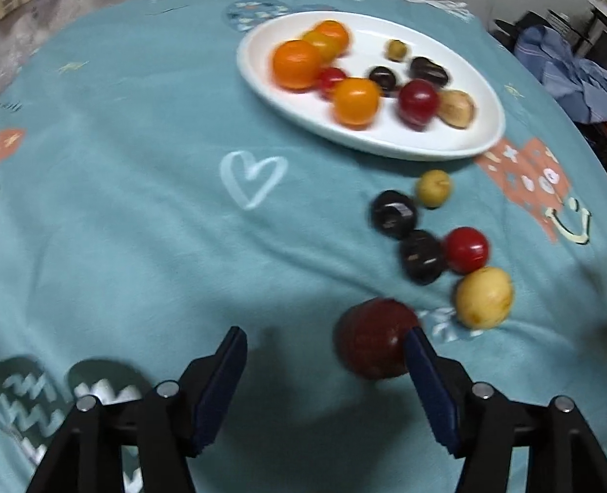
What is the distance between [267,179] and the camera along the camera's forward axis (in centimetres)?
19.7

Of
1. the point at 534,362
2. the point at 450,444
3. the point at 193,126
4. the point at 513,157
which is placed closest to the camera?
the point at 450,444

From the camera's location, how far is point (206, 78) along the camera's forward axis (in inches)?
9.55

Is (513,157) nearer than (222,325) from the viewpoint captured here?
No

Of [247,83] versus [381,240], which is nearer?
[381,240]

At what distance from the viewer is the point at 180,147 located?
0.663 feet

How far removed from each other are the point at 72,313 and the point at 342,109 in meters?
0.228

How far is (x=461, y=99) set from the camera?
219 millimetres

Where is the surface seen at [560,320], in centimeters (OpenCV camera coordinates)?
(20.3, 5.8, 16.6)

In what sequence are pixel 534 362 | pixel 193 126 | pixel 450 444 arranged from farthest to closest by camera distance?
pixel 193 126
pixel 534 362
pixel 450 444

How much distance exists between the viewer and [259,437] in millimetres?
128

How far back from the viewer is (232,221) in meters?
0.178

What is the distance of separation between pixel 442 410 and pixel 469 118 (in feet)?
0.815

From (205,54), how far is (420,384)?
34.0 centimetres

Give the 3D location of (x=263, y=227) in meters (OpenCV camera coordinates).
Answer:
(-0.024, -0.011, 0.179)

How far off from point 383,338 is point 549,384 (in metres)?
0.152

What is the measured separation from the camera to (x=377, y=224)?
18.1 centimetres

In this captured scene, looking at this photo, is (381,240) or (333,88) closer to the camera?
(381,240)

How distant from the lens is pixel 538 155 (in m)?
0.244

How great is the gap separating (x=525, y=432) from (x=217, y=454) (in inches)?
5.37

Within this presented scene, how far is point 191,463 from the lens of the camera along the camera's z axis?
115 millimetres

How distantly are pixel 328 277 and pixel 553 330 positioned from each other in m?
0.180

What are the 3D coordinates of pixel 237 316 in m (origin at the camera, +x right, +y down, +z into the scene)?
(-0.036, 0.037, 0.156)
